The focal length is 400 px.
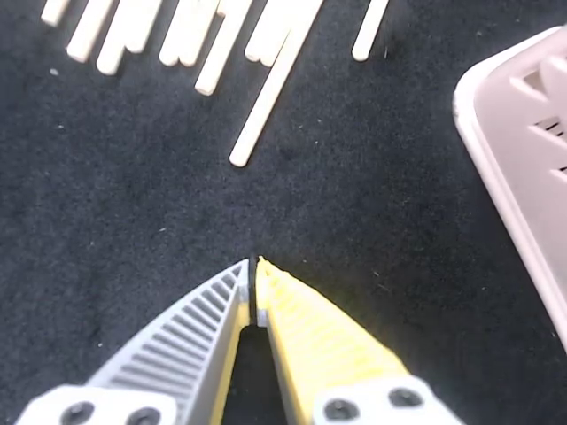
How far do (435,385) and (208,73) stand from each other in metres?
0.15

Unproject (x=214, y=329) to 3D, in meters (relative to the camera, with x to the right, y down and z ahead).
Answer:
(-0.015, 0.031, 0.102)

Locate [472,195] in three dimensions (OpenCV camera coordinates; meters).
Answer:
(0.081, -0.005, 0.165)

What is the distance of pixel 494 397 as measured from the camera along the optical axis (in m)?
0.16

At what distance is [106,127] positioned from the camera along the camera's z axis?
0.15m

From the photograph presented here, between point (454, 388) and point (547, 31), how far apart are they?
0.15 metres

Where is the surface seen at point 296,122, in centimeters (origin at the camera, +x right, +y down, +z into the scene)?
(0.9, -3.3, 15.8)

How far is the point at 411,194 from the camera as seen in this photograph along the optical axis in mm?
161

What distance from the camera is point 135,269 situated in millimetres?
148

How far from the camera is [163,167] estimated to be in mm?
151

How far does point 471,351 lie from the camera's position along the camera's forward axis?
161 millimetres

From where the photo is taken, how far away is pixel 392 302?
158 mm

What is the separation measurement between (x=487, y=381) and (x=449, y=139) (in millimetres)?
98

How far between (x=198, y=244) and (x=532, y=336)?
0.14m

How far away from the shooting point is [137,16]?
0.505ft

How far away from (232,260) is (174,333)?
5.5 cm

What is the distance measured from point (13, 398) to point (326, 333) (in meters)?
0.12

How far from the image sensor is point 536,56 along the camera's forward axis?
12.6cm
